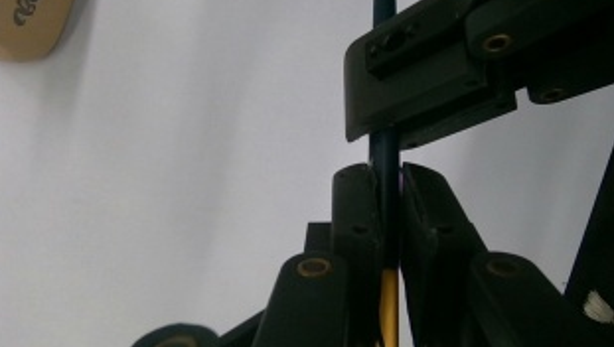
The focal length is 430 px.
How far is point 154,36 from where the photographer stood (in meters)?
0.244

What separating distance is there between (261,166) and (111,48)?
107mm

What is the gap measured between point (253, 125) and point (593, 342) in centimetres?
20.7

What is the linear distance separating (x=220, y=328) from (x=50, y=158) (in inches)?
5.56

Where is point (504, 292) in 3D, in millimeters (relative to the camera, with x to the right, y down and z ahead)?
(29, 18, 61)

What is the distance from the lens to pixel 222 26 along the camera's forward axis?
23.8 centimetres

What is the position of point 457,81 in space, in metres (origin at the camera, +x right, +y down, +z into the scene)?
(0.033, -0.020, 0.091)

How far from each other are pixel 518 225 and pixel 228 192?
0.532 feet

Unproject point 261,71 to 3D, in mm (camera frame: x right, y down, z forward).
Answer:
(-24, -55, 237)

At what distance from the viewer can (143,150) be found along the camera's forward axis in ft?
0.831

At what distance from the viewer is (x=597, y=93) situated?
0.687 feet

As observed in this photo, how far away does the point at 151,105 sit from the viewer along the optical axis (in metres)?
0.249

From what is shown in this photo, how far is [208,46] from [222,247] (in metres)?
0.114

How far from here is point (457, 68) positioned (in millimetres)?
90

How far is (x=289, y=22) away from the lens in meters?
0.231

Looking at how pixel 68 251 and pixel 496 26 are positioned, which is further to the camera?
pixel 68 251

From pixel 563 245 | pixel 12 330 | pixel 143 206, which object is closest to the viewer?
pixel 563 245

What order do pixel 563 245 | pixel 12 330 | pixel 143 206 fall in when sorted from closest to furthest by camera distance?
pixel 563 245 < pixel 143 206 < pixel 12 330

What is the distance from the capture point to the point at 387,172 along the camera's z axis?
0.297 ft

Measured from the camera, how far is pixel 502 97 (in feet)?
0.313

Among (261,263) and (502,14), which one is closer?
(502,14)

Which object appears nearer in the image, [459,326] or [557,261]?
[459,326]

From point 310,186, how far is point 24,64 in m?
0.179
